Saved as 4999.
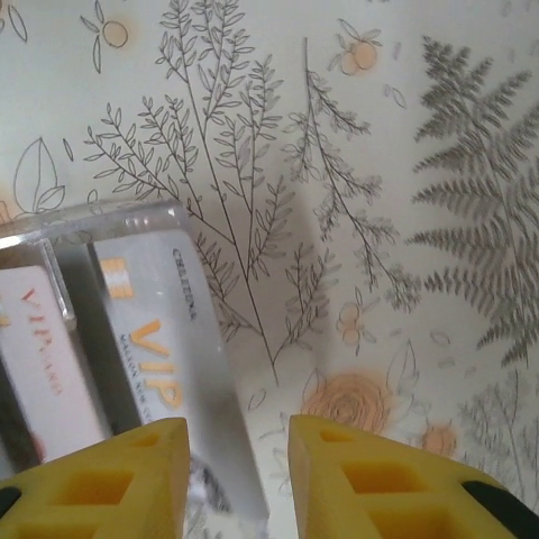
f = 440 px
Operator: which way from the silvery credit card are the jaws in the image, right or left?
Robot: right
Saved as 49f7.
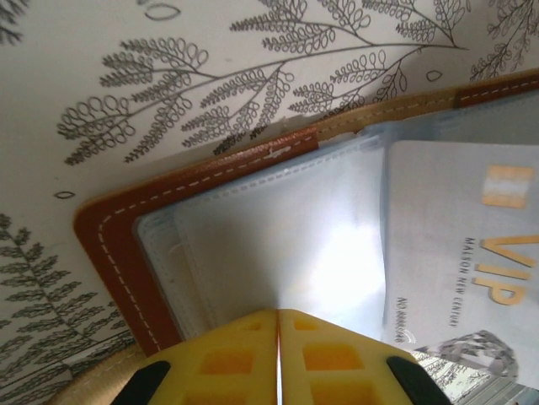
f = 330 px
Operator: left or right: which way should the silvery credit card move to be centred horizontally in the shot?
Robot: left
